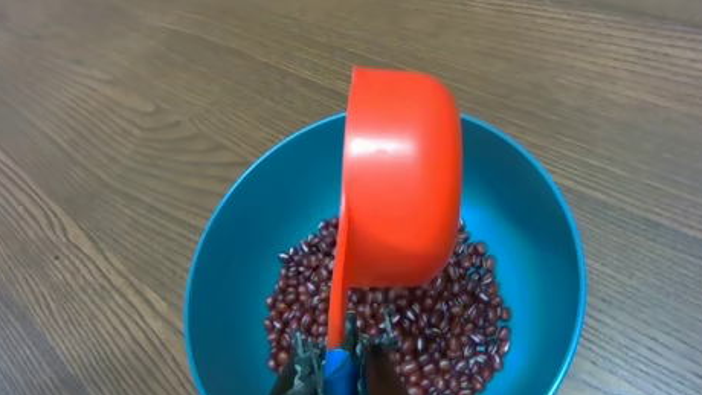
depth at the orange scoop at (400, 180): 4.4 in
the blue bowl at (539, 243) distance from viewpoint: 8.7 in
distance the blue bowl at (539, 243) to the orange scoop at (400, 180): 5.2 in
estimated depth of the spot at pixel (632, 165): 12.0 in
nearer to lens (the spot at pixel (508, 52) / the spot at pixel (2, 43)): the spot at pixel (508, 52)
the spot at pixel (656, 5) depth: 13.9 in
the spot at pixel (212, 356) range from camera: 8.6 in
